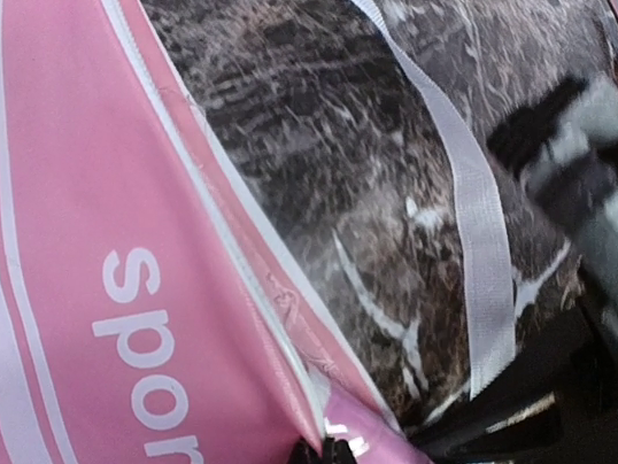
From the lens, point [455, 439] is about 11.0 centimeters away.
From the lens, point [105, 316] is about 9.3 centimeters away.
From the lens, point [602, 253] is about 4.7 centimeters away.
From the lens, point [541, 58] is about 16.8 centimeters away.
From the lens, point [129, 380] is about 9.3 centimeters away.
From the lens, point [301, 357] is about 11.0 centimeters away.
